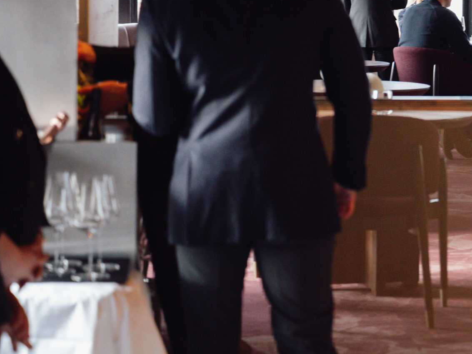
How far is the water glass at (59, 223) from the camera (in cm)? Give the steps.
Edge pixels: (59, 172), (59, 277)
Physical span ≈ 22.7 cm
Apparent span = 277 - 172 = 105 px
Focal length ≈ 2070 px
Distance = focal length · physical span / apparent span = 2070 · 22.7 / 105 = 447.5 cm
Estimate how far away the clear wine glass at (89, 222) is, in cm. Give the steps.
Edge pixels: (97, 176), (90, 280)
Physical span ≈ 24.1 cm
Apparent span = √((97 - 90)² + (280 - 176)²) = 104 px
Distance = focal length · physical span / apparent span = 2070 · 24.1 / 104 = 479.7 cm
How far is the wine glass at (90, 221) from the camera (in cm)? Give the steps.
Edge pixels: (97, 175), (89, 280)
Physical span ≈ 24.5 cm
Apparent span = √((97 - 89)² + (280 - 175)²) = 105 px
Distance = focal length · physical span / apparent span = 2070 · 24.5 / 105 = 483.0 cm
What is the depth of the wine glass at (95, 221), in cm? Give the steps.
Edge pixels: (109, 174), (90, 279)
Physical span ≈ 25.4 cm
Apparent span = √((109 - 90)² + (279 - 174)²) = 107 px
Distance = focal length · physical span / apparent span = 2070 · 25.4 / 107 = 491.4 cm
